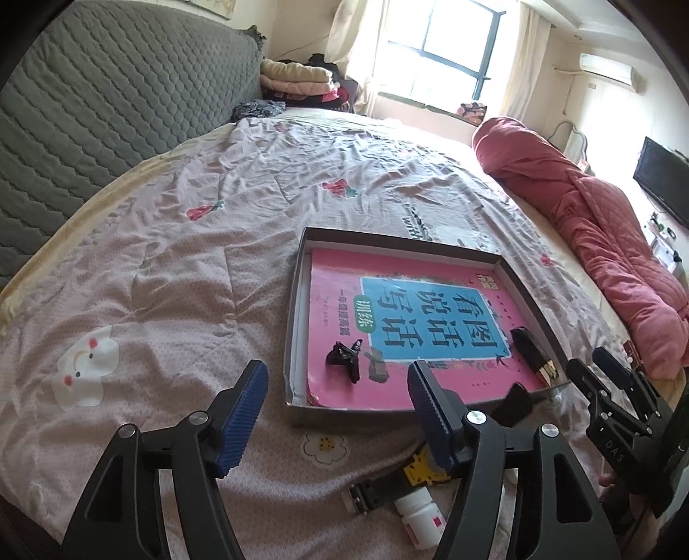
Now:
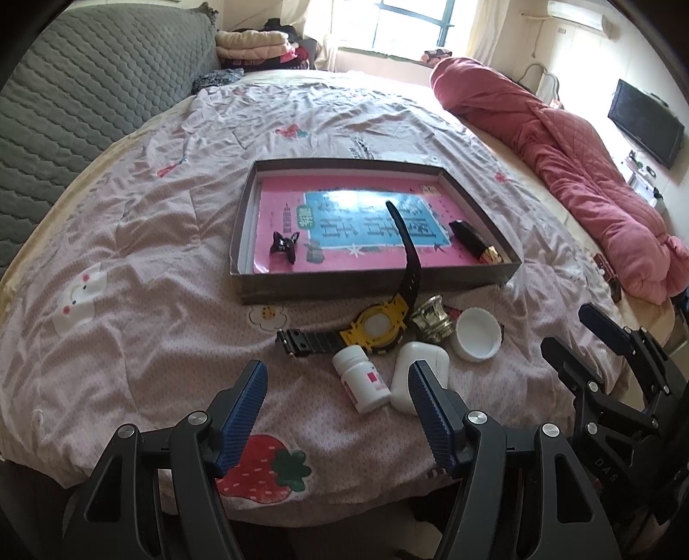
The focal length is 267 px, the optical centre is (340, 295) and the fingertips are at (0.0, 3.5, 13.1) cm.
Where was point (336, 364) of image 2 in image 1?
[399, 507]
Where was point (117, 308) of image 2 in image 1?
[132, 398]
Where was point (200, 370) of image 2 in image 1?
[249, 508]
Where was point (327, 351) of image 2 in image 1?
[391, 494]
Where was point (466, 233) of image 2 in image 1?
[526, 343]
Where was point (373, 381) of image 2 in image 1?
[438, 525]
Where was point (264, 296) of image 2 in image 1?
[321, 422]
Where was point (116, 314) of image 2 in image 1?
[131, 406]
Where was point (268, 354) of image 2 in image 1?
[330, 501]
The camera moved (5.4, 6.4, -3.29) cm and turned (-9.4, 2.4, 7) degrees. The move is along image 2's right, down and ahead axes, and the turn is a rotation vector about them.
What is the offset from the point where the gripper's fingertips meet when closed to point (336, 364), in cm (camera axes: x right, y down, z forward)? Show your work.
Same point in image 1: (399, 507)
Lens distortion: too large to triangulate
Estimated depth ≈ 19.2 cm
Right of the camera = (x - centre x) × depth / focal length = (336 - 340) × 19.2 / 267 = -0.3 cm
Down from the camera = (y - centre y) × depth / focal length = (364 - 295) × 19.2 / 267 = 5.0 cm
From the fingertips = (right, down, depth) - fingertips = (-0.3, 5.0, 19.2) - (0.0, 3.5, 13.1) = (-0.3, 1.5, 6.1) cm
Is that point where the fingertips would close? no
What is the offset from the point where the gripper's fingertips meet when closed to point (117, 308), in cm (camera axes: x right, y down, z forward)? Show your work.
Same point in image 1: (132, 398)
Lens distortion: too large to triangulate
Estimated depth ≈ 19.1 cm
Right of the camera ≈ -21.7 cm
Down from the camera ≈ 1.3 cm
From the fingertips = (right, down, depth) - fingertips = (-21.7, 1.3, 19.1) - (0.0, 3.5, 13.1) = (-21.7, -2.2, 6.0) cm
Is that point where the fingertips would close? no
